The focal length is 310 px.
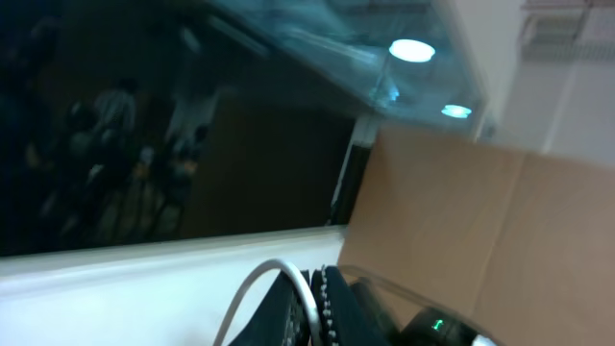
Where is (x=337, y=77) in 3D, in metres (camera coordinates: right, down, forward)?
(0.081, -0.278, 0.902)

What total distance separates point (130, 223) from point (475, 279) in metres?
0.82

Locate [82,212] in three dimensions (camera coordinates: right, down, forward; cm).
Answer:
(-33.9, 5.9, 46.0)

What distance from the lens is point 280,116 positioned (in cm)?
75.1

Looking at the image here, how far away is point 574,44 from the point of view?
2742mm

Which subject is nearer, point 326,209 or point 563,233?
point 563,233

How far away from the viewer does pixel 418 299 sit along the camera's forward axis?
2.938 feet

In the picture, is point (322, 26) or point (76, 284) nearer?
point (76, 284)

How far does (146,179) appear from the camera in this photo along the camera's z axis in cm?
52.6

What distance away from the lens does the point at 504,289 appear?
786 millimetres

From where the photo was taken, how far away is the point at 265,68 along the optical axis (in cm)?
67.2

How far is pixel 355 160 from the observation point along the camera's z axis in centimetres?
105.6

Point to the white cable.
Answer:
[309, 304]

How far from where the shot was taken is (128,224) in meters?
0.52

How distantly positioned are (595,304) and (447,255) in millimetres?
315

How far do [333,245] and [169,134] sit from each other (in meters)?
0.65

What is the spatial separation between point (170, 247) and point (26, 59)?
346mm

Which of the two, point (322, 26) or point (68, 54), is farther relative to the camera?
point (322, 26)
